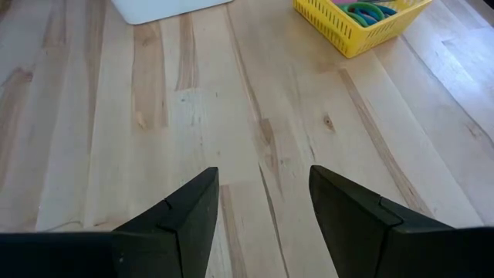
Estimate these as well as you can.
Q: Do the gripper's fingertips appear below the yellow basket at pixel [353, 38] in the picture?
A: Yes.
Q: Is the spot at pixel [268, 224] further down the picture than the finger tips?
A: Yes.
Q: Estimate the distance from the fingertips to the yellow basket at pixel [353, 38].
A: Around 25.2 centimeters.
